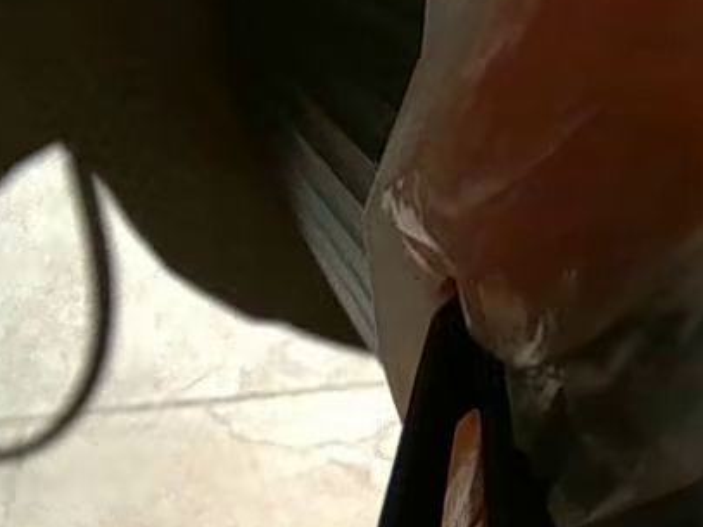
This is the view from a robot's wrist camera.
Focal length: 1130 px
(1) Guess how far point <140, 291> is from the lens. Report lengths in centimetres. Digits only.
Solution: 39.2
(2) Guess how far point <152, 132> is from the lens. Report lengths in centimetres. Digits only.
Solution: 37.4
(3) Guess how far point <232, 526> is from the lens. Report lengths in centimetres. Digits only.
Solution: 43.4
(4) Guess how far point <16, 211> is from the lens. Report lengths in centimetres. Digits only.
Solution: 37.3
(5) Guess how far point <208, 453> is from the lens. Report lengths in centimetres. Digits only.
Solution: 42.0
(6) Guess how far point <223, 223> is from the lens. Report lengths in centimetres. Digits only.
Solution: 39.0
